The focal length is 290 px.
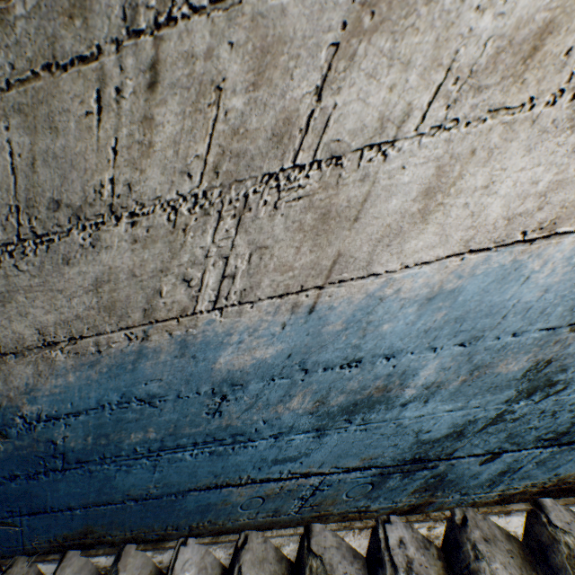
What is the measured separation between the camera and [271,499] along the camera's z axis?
118cm

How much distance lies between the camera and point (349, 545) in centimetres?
123

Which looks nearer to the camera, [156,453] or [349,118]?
[349,118]

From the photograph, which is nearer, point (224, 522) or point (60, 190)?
point (60, 190)

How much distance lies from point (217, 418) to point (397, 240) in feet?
2.56

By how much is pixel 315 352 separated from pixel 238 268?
12.9 inches

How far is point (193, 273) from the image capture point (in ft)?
2.31

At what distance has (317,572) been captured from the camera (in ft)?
3.68

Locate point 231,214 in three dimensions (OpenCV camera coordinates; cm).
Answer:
(-12, -16, 63)

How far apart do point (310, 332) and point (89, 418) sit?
81 cm

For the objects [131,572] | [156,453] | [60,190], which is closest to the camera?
[60,190]

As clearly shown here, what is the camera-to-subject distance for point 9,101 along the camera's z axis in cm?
53

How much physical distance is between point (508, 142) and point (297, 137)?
409 mm

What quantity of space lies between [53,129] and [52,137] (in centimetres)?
2

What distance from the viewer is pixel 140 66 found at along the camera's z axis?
0.50 m

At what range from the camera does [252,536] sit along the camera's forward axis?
1283 mm

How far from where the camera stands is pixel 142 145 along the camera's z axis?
0.57 meters

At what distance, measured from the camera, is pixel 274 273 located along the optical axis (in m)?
0.70

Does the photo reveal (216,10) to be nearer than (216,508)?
Yes

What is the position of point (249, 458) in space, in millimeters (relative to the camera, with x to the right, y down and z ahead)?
(-140, 626, 1052)

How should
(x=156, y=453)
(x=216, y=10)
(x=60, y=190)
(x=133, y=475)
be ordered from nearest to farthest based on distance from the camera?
(x=216, y=10) < (x=60, y=190) < (x=156, y=453) < (x=133, y=475)

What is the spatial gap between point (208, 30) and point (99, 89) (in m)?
0.22

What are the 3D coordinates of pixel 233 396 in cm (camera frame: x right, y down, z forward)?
(-17, 34, 90)
